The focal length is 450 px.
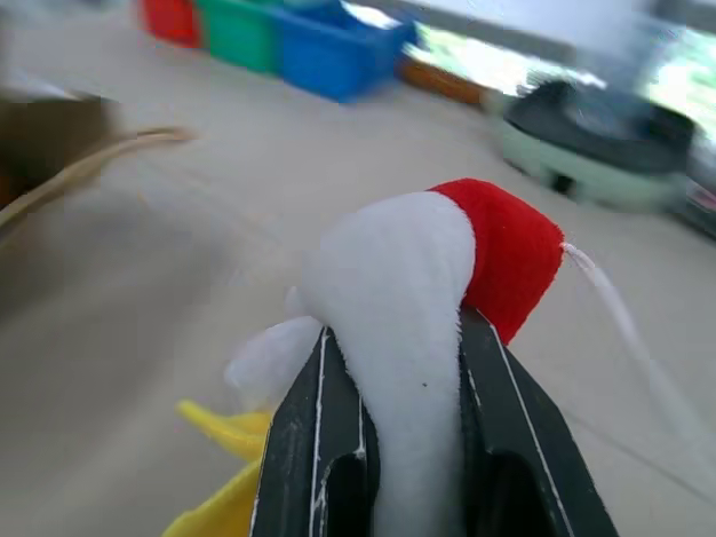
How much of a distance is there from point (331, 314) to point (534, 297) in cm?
4.8

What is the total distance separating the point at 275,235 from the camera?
1.087ft

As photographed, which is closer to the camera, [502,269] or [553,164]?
[502,269]

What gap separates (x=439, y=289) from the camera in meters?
0.07

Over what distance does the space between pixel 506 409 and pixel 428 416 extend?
1.1 centimetres

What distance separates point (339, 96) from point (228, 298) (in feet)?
1.05

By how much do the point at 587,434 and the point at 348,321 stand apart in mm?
218

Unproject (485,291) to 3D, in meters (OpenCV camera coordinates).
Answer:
(0.026, 0.005, 0.094)

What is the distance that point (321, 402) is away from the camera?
6.4cm

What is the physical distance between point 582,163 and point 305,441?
424 millimetres

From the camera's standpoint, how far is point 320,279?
0.271ft

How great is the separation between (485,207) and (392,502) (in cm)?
5.9

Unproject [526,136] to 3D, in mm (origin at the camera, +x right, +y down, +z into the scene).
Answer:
(158, -123, 423)

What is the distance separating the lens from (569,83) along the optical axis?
502mm

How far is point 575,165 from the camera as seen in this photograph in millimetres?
411

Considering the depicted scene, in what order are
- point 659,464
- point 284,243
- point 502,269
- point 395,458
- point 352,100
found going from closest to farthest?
point 395,458, point 502,269, point 659,464, point 284,243, point 352,100

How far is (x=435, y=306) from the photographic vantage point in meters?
0.07

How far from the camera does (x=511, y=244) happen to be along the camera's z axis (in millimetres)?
94

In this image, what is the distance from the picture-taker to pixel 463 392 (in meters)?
0.07

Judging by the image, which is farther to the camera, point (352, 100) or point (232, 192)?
point (352, 100)

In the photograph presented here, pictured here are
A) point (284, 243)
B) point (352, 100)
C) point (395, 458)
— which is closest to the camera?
point (395, 458)

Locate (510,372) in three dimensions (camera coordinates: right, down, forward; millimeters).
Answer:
(23, 15, 67)
